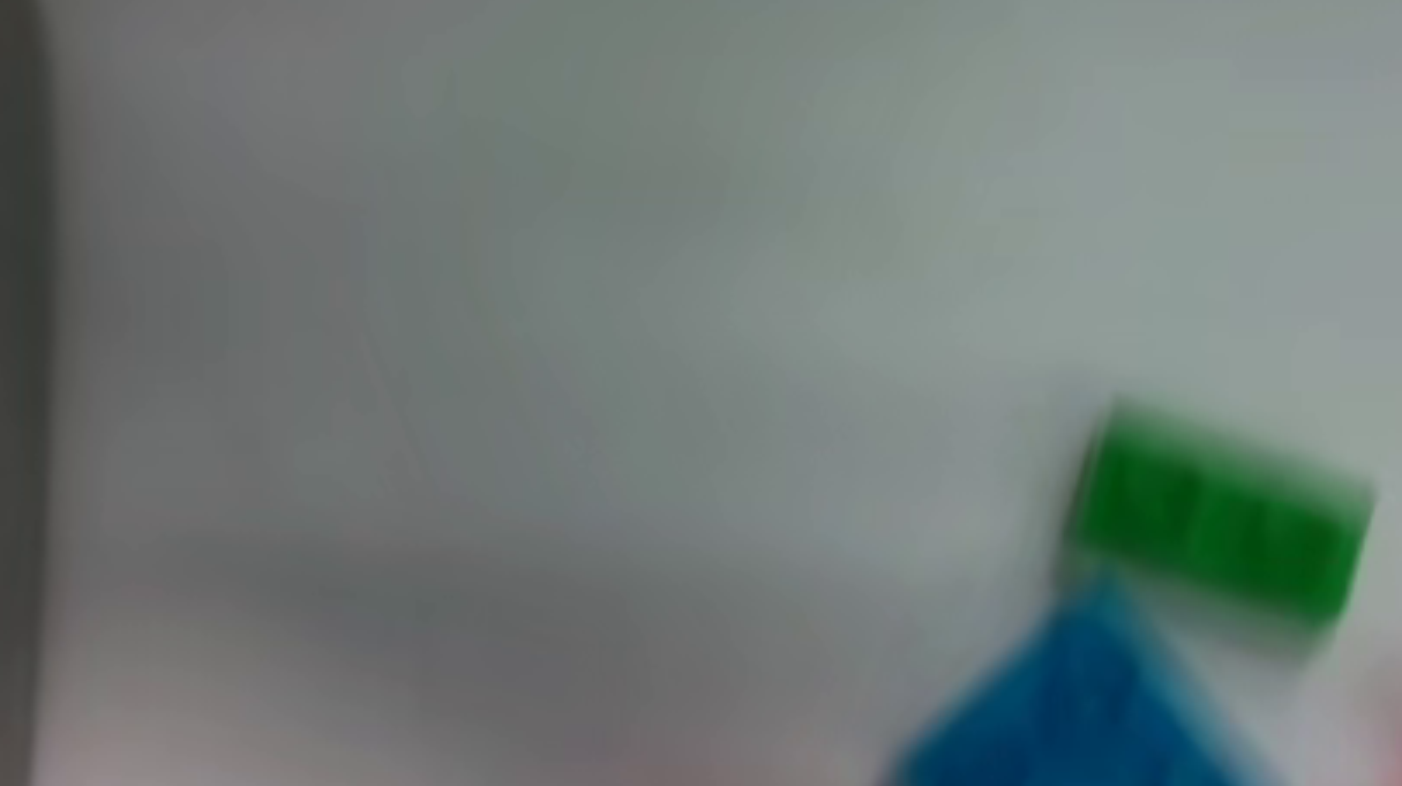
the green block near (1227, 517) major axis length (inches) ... 1.3
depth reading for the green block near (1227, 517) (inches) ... 9.6
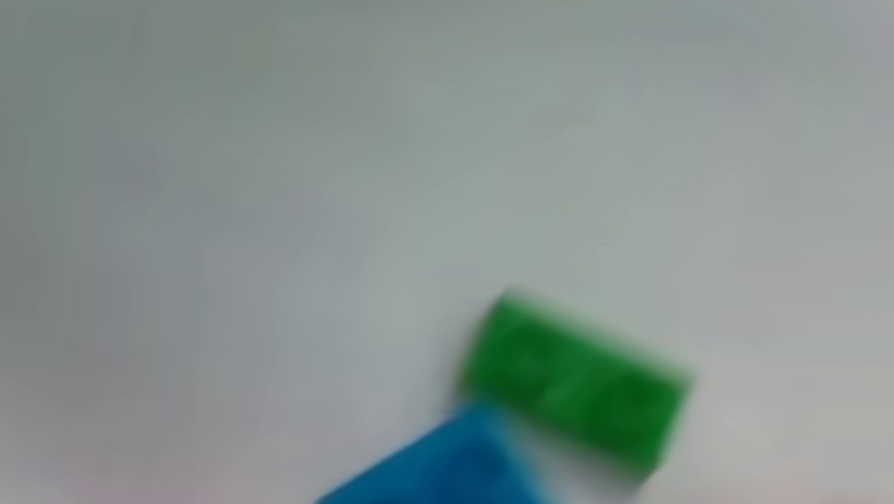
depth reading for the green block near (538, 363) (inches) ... 9.8
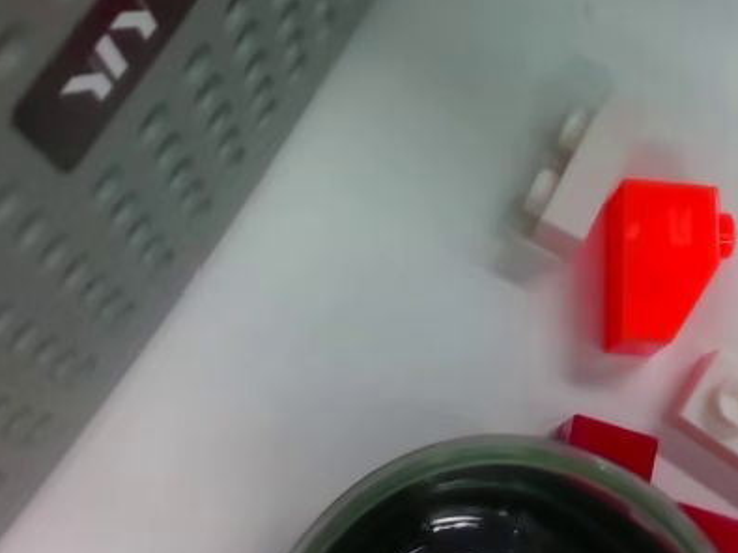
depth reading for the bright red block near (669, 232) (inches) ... 8.4
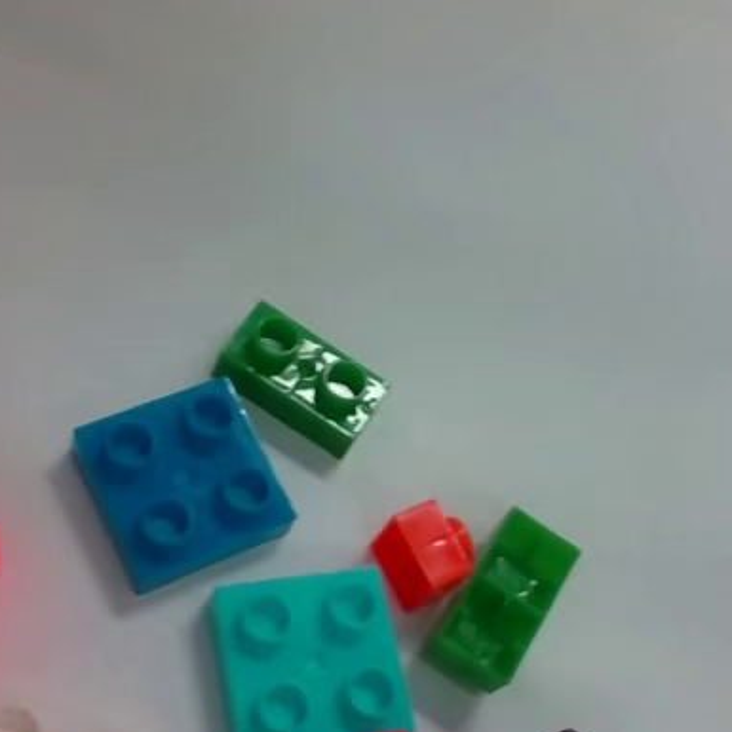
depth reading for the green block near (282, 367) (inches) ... 8.7
